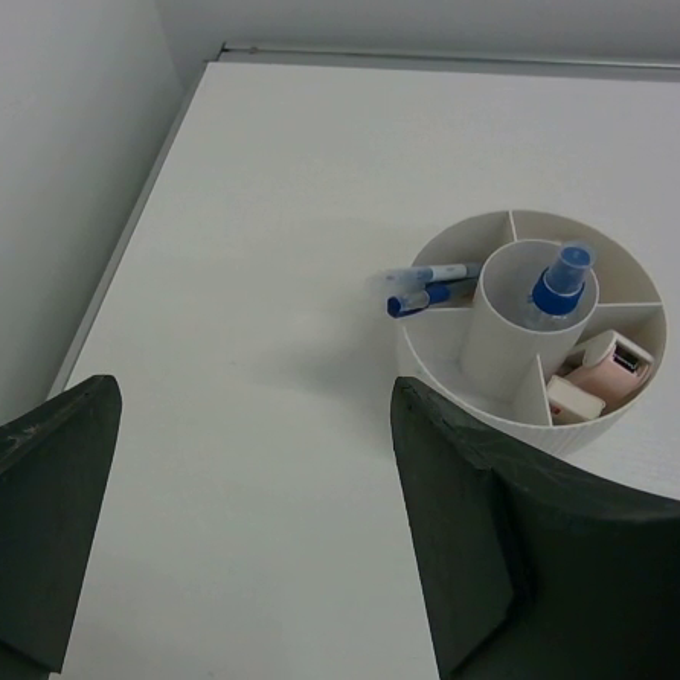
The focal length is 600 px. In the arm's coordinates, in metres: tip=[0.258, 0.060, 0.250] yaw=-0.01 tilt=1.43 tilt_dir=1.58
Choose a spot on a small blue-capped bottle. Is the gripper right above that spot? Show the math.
Small blue-capped bottle: at (551, 305)
Spot straight below the gripper: (326, 562)
Offset right in the image ≈ 0.130 m
Offset up in the image ≈ 0.103 m
Image right, in the arm's axes = (cos(yaw), sin(yaw)) = (cos(-0.01), sin(-0.01)) = (1.000, -0.010)
Image up, in the arm's axes = (-sin(yaw), cos(yaw)) = (0.010, 1.000)
Move = offset right × image right + offset up × image up = 0.130 × (1.000, -0.010) + 0.103 × (0.010, 1.000) = (0.131, 0.102) m
Target = tip + move = (0.258, 0.060) + (0.131, 0.102) = (0.389, 0.162) m
Length of the move = √(0.131² + 0.102²) = 0.166 m
Lined up (within 0.02 m)? 0.166 ≥ 0.02, so no
